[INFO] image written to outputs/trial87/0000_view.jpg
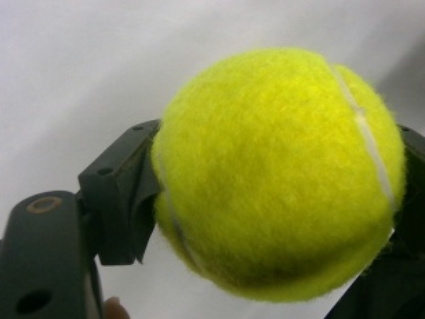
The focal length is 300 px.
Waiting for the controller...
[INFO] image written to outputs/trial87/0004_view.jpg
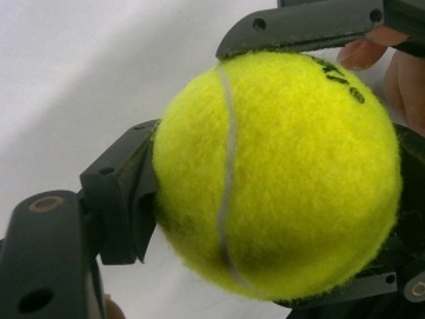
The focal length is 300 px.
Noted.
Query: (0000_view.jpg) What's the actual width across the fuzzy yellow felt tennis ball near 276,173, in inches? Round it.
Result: 2
